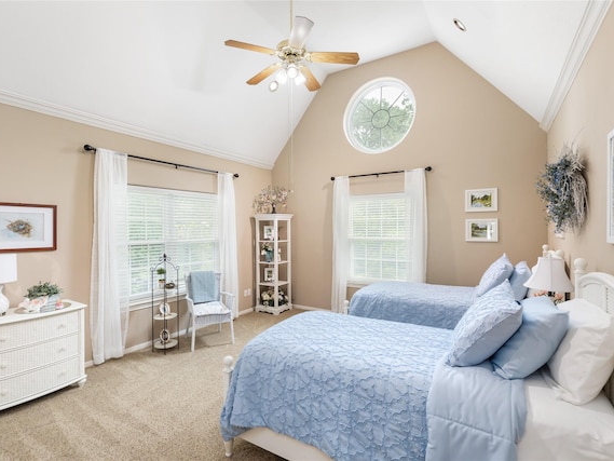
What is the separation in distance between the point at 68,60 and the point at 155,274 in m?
2.41

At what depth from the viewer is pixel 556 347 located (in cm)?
145

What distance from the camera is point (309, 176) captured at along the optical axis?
537cm

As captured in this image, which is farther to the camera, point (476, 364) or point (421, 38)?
point (421, 38)

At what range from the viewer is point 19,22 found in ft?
7.99

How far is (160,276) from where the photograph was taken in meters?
3.97

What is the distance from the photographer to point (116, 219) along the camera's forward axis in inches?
135

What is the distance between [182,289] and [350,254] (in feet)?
8.42

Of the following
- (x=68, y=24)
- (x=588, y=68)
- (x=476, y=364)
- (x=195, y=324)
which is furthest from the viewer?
(x=195, y=324)

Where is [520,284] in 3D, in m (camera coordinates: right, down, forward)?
(1.91, 0.48, 2.80)

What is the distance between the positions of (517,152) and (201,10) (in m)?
3.95

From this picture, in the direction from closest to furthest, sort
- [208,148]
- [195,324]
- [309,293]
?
[195,324] → [208,148] → [309,293]

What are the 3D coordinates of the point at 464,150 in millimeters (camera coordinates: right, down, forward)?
(2105, -1069, 4172)

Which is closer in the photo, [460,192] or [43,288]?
[43,288]

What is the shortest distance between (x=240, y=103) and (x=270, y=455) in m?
4.10

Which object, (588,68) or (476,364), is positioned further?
(588,68)

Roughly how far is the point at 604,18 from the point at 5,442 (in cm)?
452

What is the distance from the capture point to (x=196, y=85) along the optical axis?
3780mm

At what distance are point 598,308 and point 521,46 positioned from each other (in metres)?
2.11

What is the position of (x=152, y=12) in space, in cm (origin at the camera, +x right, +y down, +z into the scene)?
(-145, -205, 291)

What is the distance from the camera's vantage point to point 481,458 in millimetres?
1294

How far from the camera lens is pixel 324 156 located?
5210 mm

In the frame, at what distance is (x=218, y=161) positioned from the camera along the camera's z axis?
4.80m
